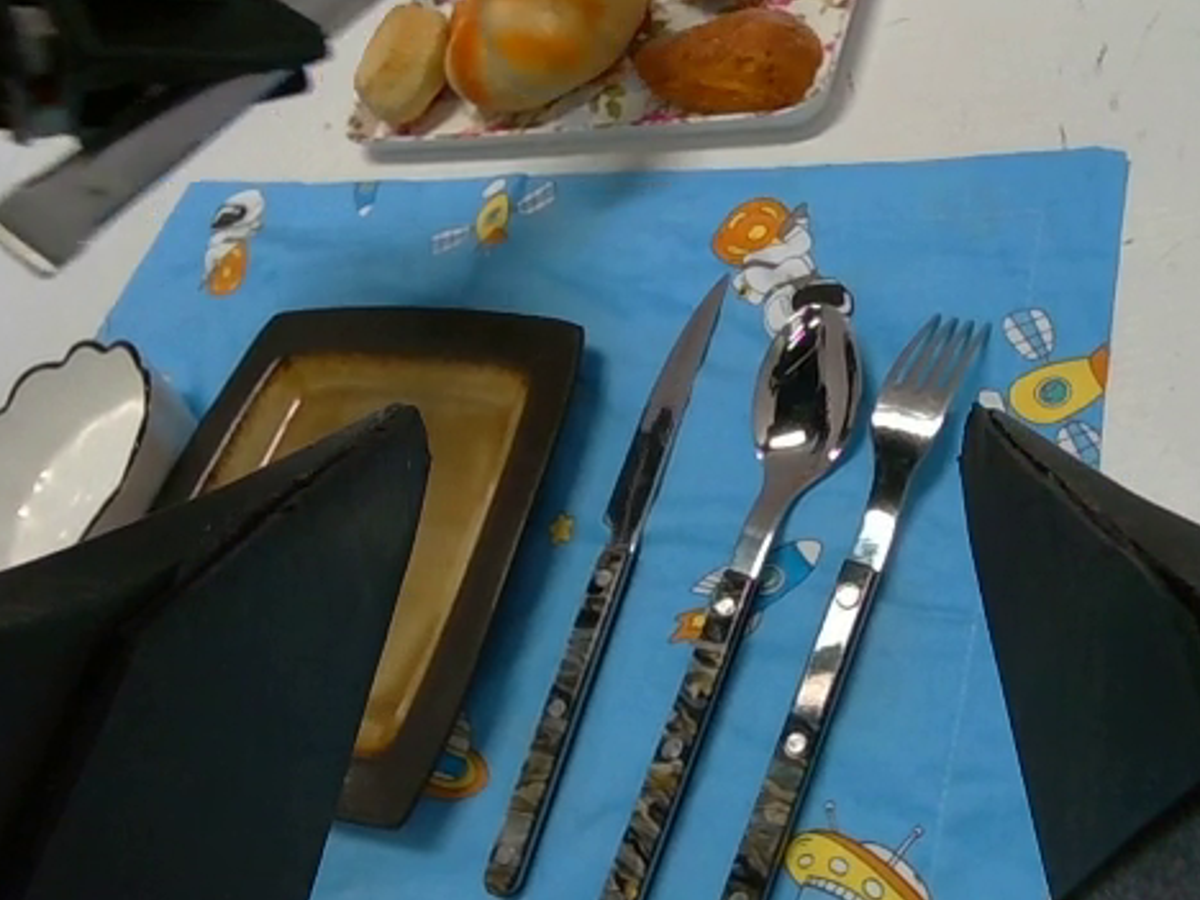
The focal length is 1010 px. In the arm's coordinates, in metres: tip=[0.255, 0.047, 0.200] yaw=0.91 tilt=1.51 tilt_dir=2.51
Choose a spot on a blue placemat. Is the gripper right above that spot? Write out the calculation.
Blue placemat: pixel (914, 829)
Going straight down, the gripper lands at: (966, 725)
Offset right in the picture ≈ -0.019 m
Offset up in the picture ≈ -0.026 m
Picture right, in the arm's axes = (cos(yaw), sin(yaw)) = (cos(0.91), sin(0.91)) = (0.614, 0.790)
Picture up, in the arm's axes = (-sin(yaw), cos(yaw)) = (-0.790, 0.614)
Move = offset right × picture right + offset up × picture up = -0.019 × (0.614, 0.790) + (-0.026) × (-0.790, 0.614) = (0.009, -0.031) m
Goal = tip + move = (0.255, 0.047) + (0.009, -0.031) = (0.264, 0.016) m
Distance to move = √(0.009² + (-0.031)²) = 0.032 m
Lined up (within 0.02 m)? 0.032 ≥ 0.02, so no
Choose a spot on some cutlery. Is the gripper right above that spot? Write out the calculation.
Cutlery: pixel (803, 408)
Going straight down, the gripper lands at: (966, 725)
Offset right in the picture ≈ -0.040 m
Offset up in the picture ≈ 0.105 m
Picture right, in the arm's axes = (cos(yaw), sin(yaw)) = (cos(0.91), sin(0.91)) = (0.614, 0.790)
Picture up, in the arm's axes = (-sin(yaw), cos(yaw)) = (-0.790, 0.614)
Move = offset right × picture right + offset up × picture up = -0.040 × (0.614, 0.790) + 0.105 × (-0.790, 0.614) = (-0.108, 0.033) m
Goal = tip + move = (0.255, 0.047) + (-0.108, 0.033) = (0.147, 0.080) m
Distance to move = √((-0.108)² + 0.033²) = 0.113 m
Lined up (within 0.02 m)? 0.113 ≥ 0.02, so no
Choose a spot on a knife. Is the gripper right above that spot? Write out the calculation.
Knife: pixel (662, 419)
Going straight down, the gripper lands at: (966, 725)
Offset right in the picture ≈ -0.102 m
Offset up in the picture ≈ 0.122 m
Picture right, in the arm's axes = (cos(yaw), sin(yaw)) = (cos(0.91), sin(0.91)) = (0.614, 0.790)
Picture up, in the arm's axes = (-sin(yaw), cos(yaw)) = (-0.790, 0.614)
Move = offset right × picture right + offset up × picture up = -0.102 × (0.614, 0.790) + 0.122 × (-0.790, 0.614) = (-0.159, -0.006) m
Goal = tip + move = (0.255, 0.047) + (-0.159, -0.006) = (0.096, 0.041) m
Distance to move = √((-0.159)² + (-0.006)²) = 0.159 m
Lined up (within 0.02 m)? 0.159 ≥ 0.02, so no
